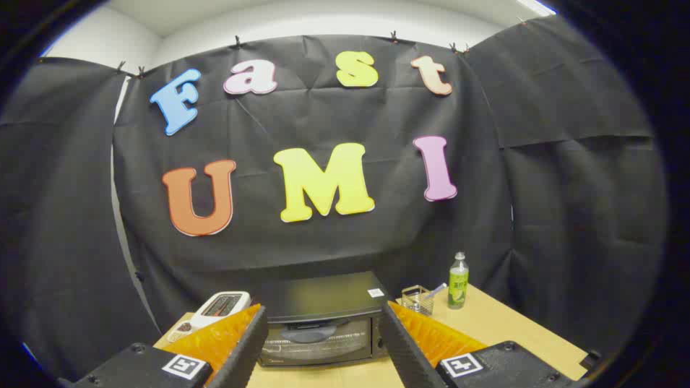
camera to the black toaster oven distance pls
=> Approx. 37.2 cm
